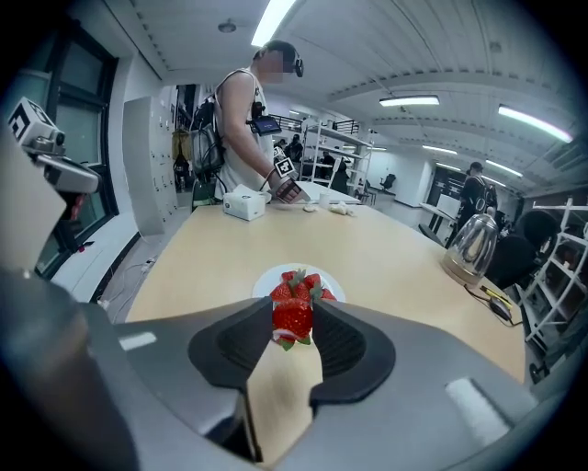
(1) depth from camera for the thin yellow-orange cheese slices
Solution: no thin yellow-orange cheese slices visible
(2) Can you see the white plate?
Solution: yes
(3) For this image, determine the depth of the red strawberry at column 292, row 320.
Solution: ~9.6 cm
(4) What depth would a depth sensor at the camera report for pixel column 246, row 120?
Solution: ~50.2 cm
